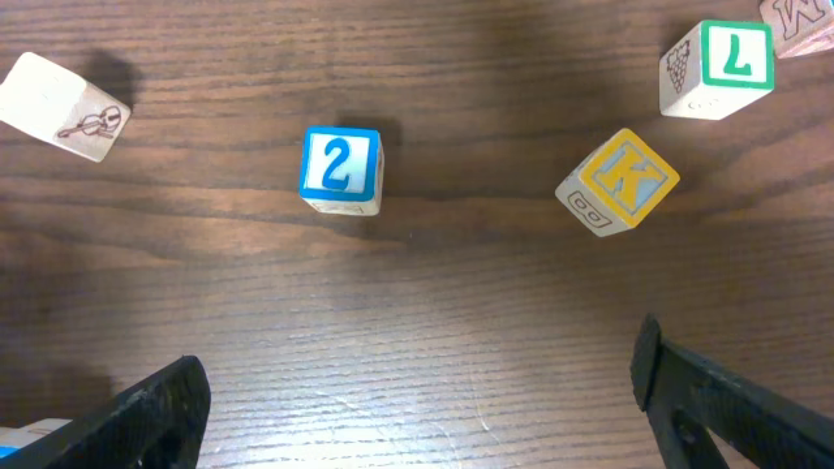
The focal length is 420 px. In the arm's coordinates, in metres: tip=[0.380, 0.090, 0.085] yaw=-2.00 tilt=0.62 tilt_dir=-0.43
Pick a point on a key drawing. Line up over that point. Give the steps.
Key drawing: at (95, 124)
Going straight down, the gripper lands at: (413, 352)
Gap right in the image ≈ -0.139 m
Gap up in the image ≈ 0.098 m
Image right, in the arm's axes = (cos(yaw), sin(yaw)) = (cos(-2.00), sin(-2.00)) = (-0.416, -0.909)
Image up, in the arm's axes = (-sin(yaw), cos(yaw)) = (0.909, -0.416)
Move = gap right × image right + gap up × image up = -0.139 × (-0.416, -0.909) + 0.098 × (0.909, -0.416) = (0.147, 0.086) m
Target = tip + move = (0.380, 0.090) + (0.147, 0.086) = (0.527, 0.176) m
Distance to move = √(0.147² + 0.086²) = 0.170 m
Lined up before the move (within 0.02 m)? 0.170 ≥ 0.02, so no
